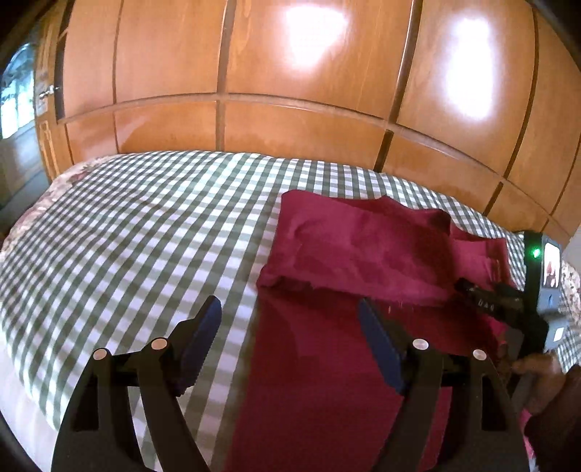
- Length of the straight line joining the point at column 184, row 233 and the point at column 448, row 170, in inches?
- around 23.1 inches
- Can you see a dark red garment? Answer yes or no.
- yes
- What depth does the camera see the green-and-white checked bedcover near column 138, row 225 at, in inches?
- around 10.6 inches
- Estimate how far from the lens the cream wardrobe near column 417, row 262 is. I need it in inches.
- no cream wardrobe in view
